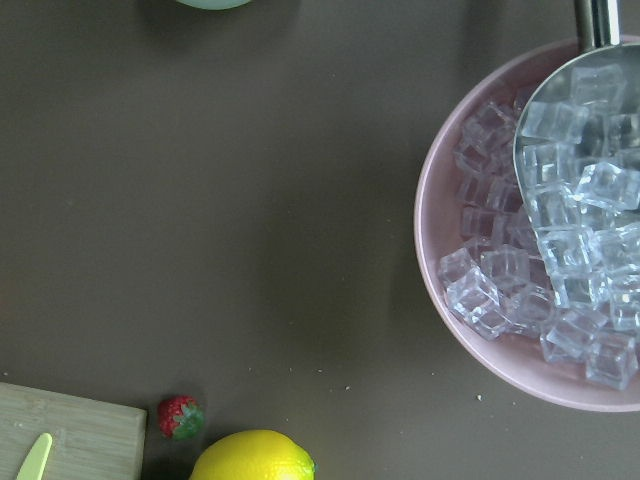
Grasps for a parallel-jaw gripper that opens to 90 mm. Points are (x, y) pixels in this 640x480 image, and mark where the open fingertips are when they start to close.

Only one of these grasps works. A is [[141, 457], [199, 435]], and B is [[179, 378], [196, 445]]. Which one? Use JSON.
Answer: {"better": "B", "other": "finger_hits_object"}

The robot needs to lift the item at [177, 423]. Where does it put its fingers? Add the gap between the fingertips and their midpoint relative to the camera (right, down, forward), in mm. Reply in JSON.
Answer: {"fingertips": [[155, 418], [214, 398]], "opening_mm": 52, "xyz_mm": [-108, 135, 367]}

